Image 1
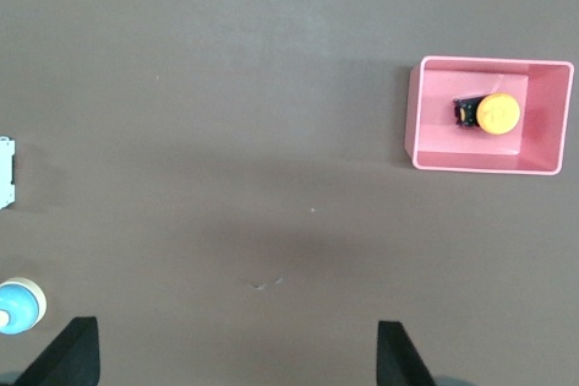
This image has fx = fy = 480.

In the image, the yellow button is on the right.
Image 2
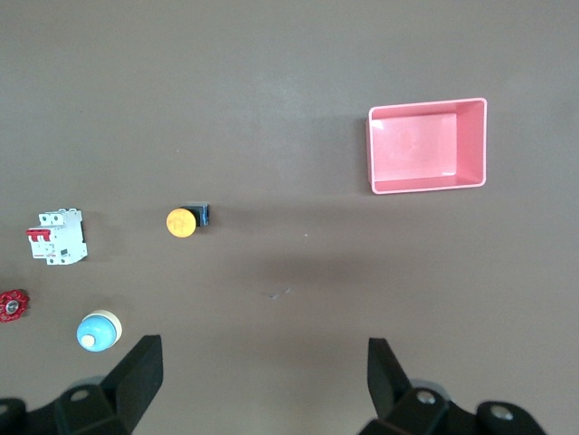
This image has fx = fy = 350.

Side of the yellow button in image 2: left.
